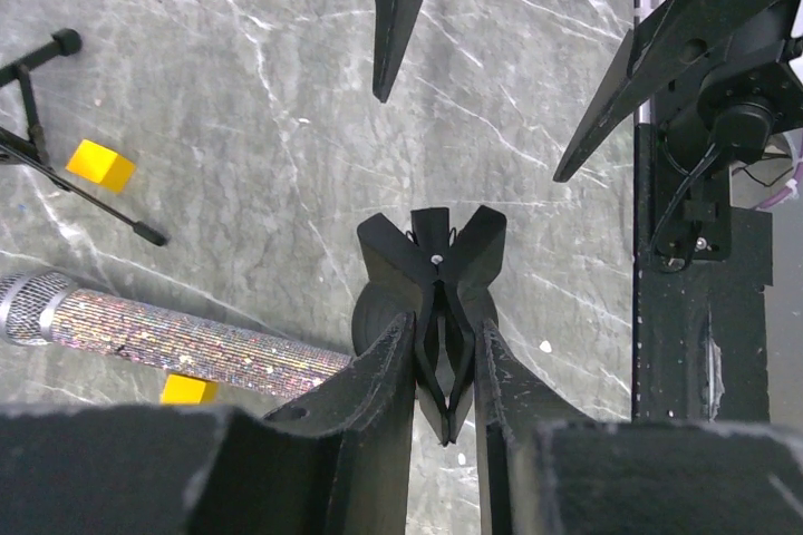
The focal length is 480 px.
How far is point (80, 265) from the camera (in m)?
0.345
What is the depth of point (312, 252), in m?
0.369
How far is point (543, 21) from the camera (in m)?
0.430
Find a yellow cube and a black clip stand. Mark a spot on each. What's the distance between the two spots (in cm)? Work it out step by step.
Yellow cube: at (97, 164), depth ≈ 33.4 cm
Black clip stand: at (22, 151), depth ≈ 32.4 cm
Gap in the image plane ≈ 4.3 cm
Depth gap = 33.4 − 32.4 = 1.0 cm
Distance = √(gap in the image plane² + depth gap²) = √(4.3² + 1.0²) = 4.4 cm
